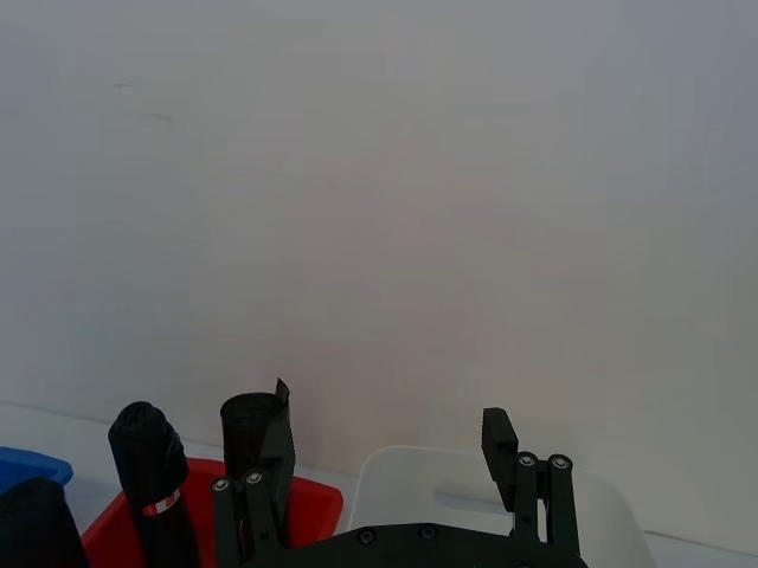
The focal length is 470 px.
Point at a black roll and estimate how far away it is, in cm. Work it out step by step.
Position in the image: (146, 446)
Endpoints: (125, 495), (183, 479)
Size in the image = √((183 - 125)² + (495 - 479)²) = 60 px
Actual size ≈ 4.2 cm
Depth = focal length × actual size / size in the image = 470 × 4.2 / 60 = 32.9 cm
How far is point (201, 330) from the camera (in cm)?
46.6
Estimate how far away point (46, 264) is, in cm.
47.5
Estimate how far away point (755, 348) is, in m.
0.36
